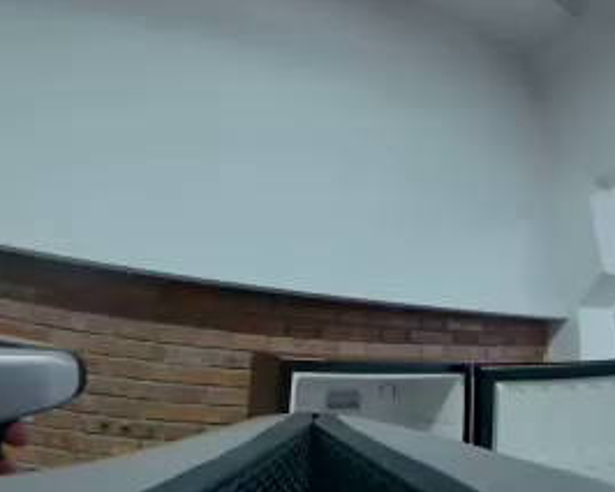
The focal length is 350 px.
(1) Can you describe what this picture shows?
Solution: It is an upward-tilted indoor view of a curved brick wall below a large pale wall, with what looks like an open fridge at the lower right and dark and grey gripper parts along the bottom edge.
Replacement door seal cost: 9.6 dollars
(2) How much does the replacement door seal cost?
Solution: The replacement door seal costs 9.6 dollars.
(3) Compare the depth of the fridge at [389, 400] and the surface at [306, 211]; which is closer to the camera?
Solution: The fridge at [389, 400]
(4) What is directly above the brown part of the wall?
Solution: A large, plain, pale wall surface
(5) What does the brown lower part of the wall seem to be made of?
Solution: Bricks
(6) Which has the larger distance to the camera, the surface at [368, 135] or the surface at [123, 419]?
Solution: The surface at [368, 135]
